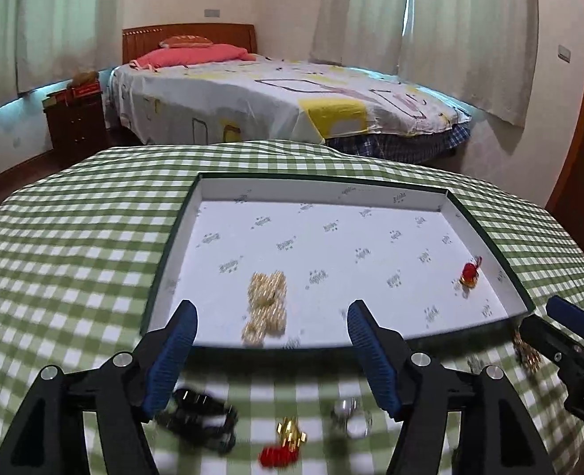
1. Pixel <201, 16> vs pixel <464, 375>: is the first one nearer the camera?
no
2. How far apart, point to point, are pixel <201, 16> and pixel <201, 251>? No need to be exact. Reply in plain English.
271 cm
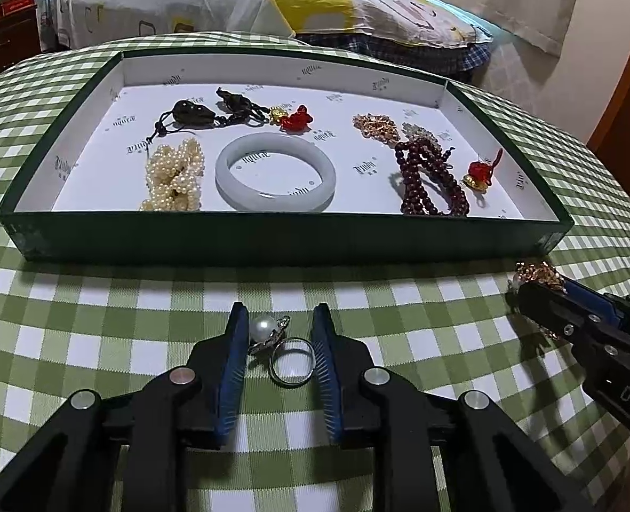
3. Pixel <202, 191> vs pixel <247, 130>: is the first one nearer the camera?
yes
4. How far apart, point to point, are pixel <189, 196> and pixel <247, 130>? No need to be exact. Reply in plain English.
9 cm
